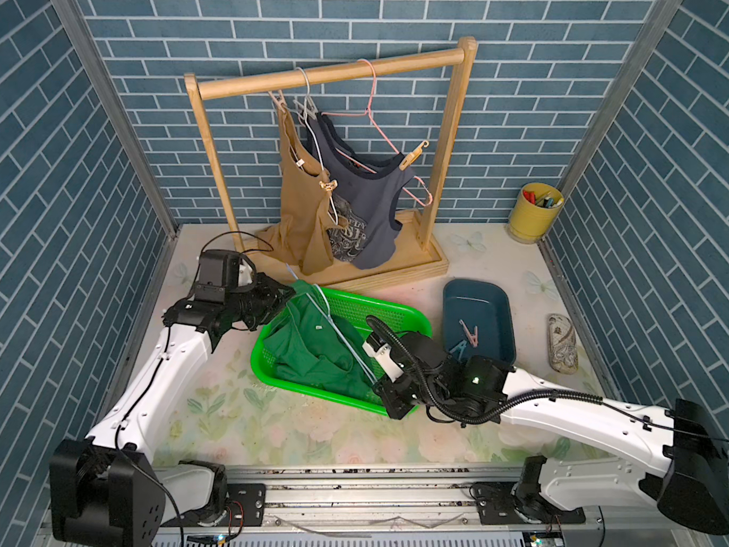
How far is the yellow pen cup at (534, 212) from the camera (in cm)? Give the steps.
Actual size ≈ 12.7 cm
Edges: (515, 202), (552, 221)
Size in pixels = √((552 - 515)² + (221 - 202)²) = 42 px
Focal length ≈ 390 px
Distance from the camera = focal length · actual size / size in pixels = 390 · 12.7 / 42 = 117.9 cm
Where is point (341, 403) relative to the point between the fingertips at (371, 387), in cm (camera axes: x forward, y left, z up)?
1.8, 6.0, -3.8
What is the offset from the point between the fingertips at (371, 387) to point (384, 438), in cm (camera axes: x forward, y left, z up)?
6.9, -3.2, -13.2
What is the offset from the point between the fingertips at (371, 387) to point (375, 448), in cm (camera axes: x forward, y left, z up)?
5.6, -1.1, -14.6
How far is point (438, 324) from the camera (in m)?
1.011
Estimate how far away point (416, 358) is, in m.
0.564
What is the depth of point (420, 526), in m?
0.730
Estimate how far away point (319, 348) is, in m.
0.885
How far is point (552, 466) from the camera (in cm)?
64.1
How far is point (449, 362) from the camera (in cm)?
58.8
